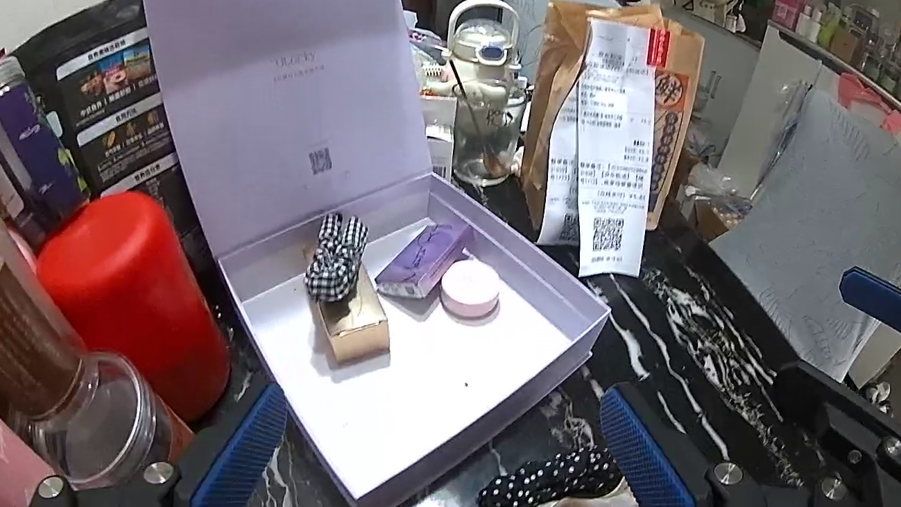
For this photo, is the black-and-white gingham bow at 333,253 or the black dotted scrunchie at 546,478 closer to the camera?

black dotted scrunchie

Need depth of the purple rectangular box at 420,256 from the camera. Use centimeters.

36.3

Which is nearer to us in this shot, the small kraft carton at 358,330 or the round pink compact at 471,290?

small kraft carton

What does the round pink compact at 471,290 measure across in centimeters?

5.0

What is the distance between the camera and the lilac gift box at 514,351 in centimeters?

33.1

